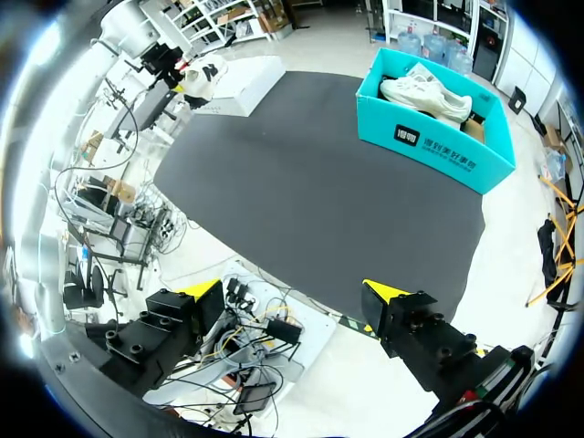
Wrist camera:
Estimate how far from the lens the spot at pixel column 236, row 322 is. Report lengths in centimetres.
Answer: approximately 103.9 centimetres
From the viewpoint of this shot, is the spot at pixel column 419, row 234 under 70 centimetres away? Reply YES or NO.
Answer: YES
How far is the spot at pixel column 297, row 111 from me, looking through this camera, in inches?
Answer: approximately 22.3 inches
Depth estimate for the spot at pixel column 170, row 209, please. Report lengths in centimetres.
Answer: approximately 171.1 centimetres
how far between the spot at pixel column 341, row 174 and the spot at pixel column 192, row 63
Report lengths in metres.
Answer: approximately 0.624 metres
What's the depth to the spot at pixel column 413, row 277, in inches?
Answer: approximately 13.6 inches
